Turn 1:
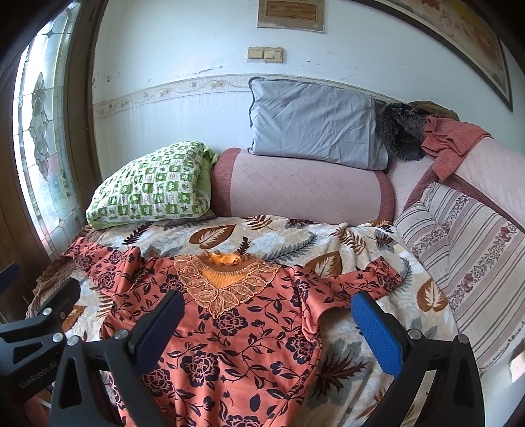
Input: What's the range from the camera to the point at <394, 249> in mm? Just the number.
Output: 624
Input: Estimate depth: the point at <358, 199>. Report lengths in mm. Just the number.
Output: 760
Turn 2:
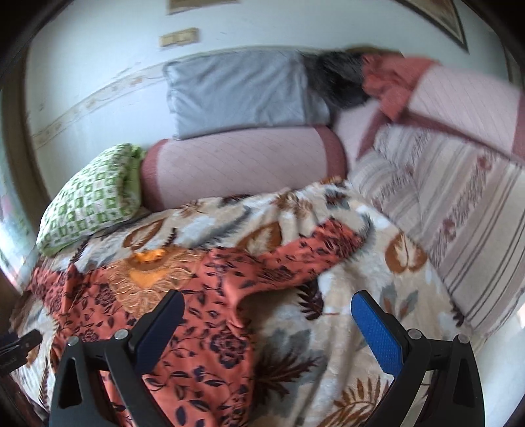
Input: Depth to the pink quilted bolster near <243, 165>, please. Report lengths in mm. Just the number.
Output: 671
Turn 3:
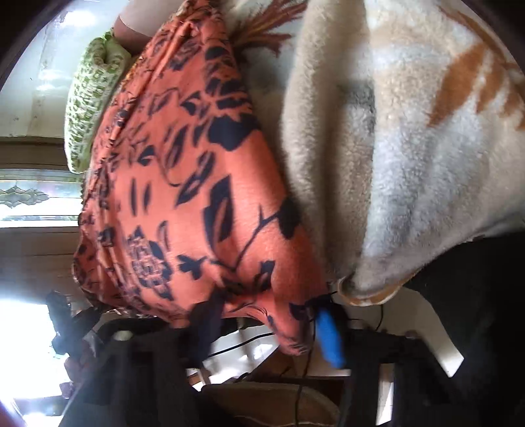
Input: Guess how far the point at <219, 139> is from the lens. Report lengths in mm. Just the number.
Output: 75
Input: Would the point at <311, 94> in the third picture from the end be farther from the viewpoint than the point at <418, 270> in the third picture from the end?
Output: Yes.
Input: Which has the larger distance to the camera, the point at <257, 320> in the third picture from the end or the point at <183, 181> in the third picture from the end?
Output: point at <183, 181> in the third picture from the end
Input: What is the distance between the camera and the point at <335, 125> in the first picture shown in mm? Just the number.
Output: 745
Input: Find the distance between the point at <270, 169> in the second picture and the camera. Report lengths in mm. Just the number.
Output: 688
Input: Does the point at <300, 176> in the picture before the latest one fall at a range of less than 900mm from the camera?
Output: Yes.
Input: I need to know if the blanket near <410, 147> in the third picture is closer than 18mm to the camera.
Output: No.
